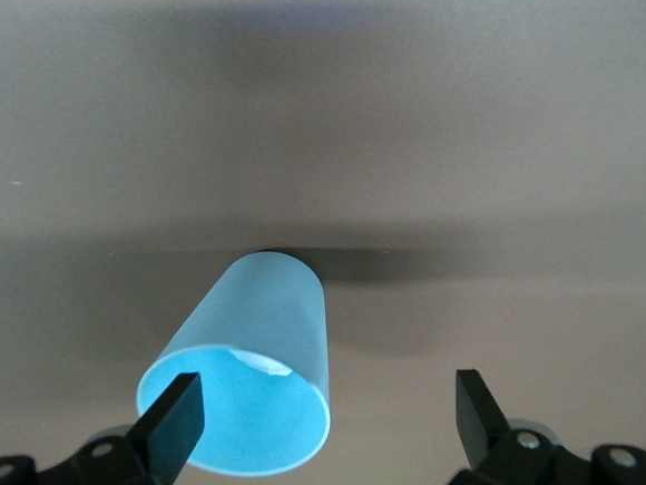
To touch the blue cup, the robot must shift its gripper 0.028 meters left, 0.016 meters up and 0.004 meters back.
